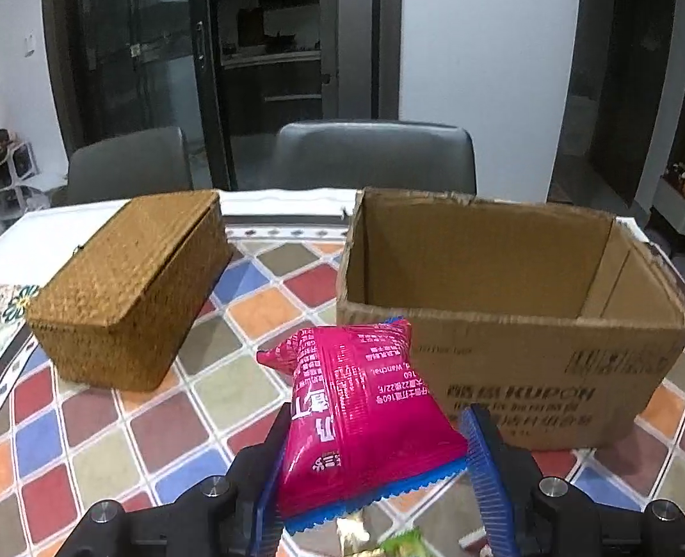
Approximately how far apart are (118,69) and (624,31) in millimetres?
3423

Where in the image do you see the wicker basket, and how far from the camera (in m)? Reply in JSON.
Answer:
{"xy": [131, 294], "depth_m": 0.322}

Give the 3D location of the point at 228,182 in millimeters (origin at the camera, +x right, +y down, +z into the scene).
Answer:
(-503, -424, 1643)

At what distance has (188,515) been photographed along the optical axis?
0.06 meters

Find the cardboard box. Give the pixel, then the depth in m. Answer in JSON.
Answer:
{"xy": [507, 325], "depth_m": 0.188}

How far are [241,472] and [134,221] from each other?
0.45 meters

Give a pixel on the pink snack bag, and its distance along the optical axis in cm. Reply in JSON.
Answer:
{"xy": [360, 408], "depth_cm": 9.0}

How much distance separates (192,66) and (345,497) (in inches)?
66.81

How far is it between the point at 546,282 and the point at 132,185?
863mm

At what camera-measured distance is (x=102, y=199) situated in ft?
2.68

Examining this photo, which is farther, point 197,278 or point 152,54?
point 152,54

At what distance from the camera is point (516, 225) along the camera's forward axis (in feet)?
1.00

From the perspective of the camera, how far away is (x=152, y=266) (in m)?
0.36

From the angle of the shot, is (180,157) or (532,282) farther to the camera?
(180,157)

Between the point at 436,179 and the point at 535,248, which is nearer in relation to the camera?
the point at 535,248

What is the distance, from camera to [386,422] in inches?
3.51

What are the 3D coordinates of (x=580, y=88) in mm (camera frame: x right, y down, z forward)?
(1989, -1706, 2662)

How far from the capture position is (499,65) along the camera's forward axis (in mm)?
1110

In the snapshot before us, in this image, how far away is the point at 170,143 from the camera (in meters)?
0.79

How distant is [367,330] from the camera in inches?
4.33
